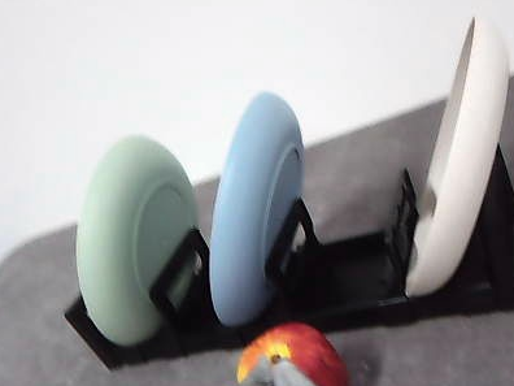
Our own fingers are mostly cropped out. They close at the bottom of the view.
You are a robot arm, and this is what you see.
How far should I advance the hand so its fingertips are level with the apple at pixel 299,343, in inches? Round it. 9 inches.
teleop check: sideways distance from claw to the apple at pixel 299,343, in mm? Right 17 millimetres.
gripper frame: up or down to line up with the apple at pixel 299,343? Down.
